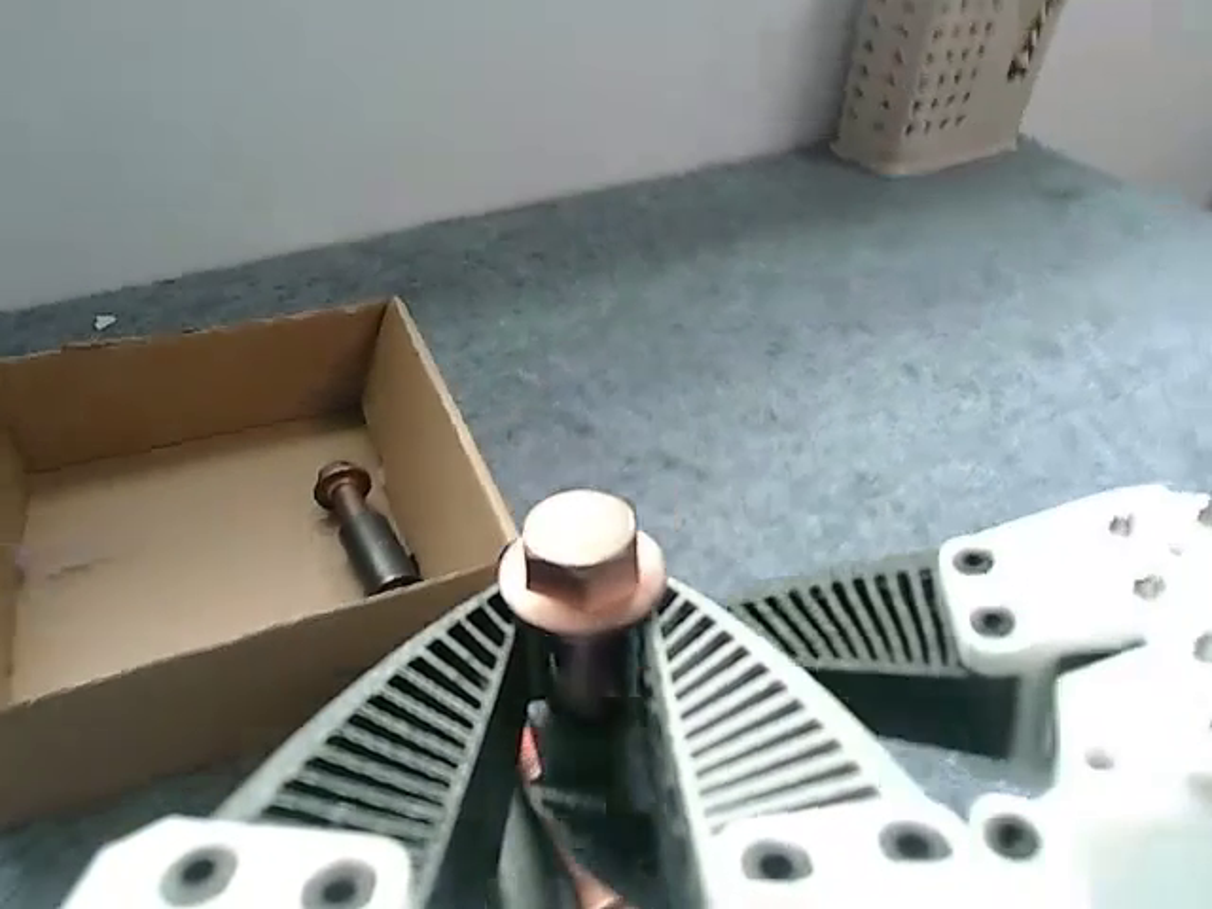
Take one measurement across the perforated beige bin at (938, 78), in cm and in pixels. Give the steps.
Physical span ≈ 13.0 cm
Edges: (843, 88), (1033, 88)
Span in the image = 1033 - 843 = 190 px
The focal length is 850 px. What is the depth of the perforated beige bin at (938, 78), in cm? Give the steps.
Distance = focal length * physical span / span in the image = 850 * 13.0 / 190 = 58.2 cm
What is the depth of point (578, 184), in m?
0.538
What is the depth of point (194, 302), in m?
0.423
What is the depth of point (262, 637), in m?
0.217
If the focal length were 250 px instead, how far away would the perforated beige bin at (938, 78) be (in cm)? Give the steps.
Distance = focal length * physical span / span in the image = 250 * 13.0 / 190 = 17.1 cm
